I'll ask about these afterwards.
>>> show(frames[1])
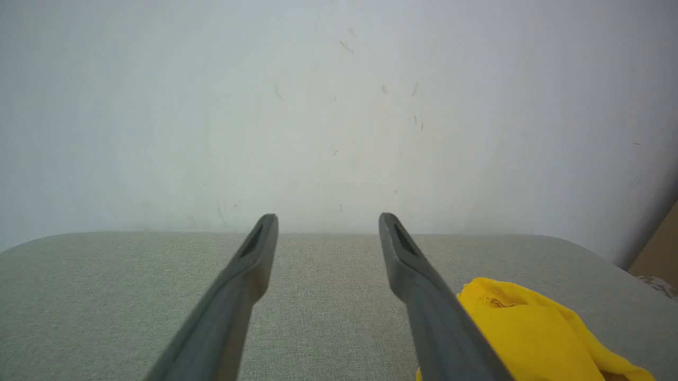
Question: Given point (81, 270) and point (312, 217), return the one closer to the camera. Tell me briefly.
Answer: Looking at point (81, 270) and point (312, 217), the camera sits closer to point (81, 270).

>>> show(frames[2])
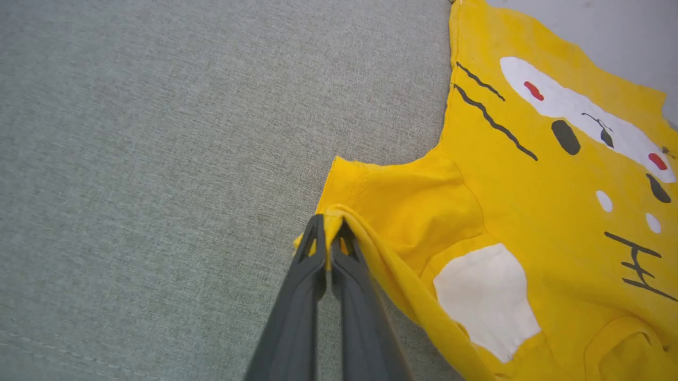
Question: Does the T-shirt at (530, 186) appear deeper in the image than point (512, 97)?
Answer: No.

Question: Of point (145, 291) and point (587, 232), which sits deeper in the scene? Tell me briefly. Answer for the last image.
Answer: For point (145, 291) versus point (587, 232), the deeper object is point (587, 232).

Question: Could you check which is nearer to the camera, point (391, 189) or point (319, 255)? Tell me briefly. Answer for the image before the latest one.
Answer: Measured from the camera, the closer of point (391, 189) and point (319, 255) is point (319, 255).

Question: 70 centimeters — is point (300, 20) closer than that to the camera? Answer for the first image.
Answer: Yes.

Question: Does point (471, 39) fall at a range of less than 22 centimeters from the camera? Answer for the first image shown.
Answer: No.

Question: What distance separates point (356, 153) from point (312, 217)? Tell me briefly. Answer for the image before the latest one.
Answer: Between point (356, 153) and point (312, 217), the distance is 17.9 centimeters.

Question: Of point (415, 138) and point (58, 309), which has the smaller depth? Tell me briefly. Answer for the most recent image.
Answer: For point (415, 138) versus point (58, 309), closer to the camera is point (58, 309).

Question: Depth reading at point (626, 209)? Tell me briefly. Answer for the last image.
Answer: Measured from the camera, point (626, 209) is 20.3 centimeters away.

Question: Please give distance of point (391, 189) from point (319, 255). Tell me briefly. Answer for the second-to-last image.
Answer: The distance of point (391, 189) from point (319, 255) is about 27.8 centimeters.

